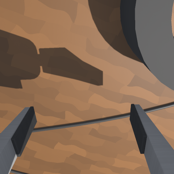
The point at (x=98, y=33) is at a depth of fourteen centimetres.
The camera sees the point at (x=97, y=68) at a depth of fifteen centimetres.
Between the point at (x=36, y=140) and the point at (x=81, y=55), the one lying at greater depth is the point at (x=36, y=140).
